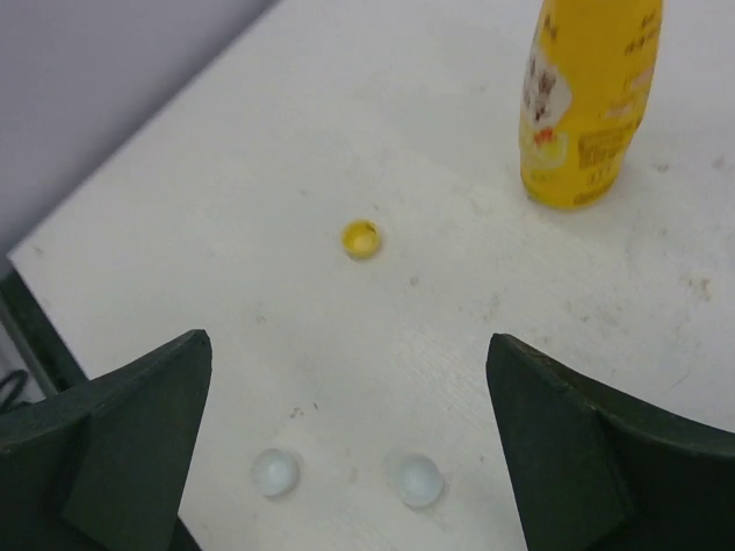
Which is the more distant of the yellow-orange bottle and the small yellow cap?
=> The small yellow cap.
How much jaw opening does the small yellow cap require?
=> 3.1 cm.
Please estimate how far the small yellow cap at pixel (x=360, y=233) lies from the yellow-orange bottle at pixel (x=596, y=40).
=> 21.7 cm.
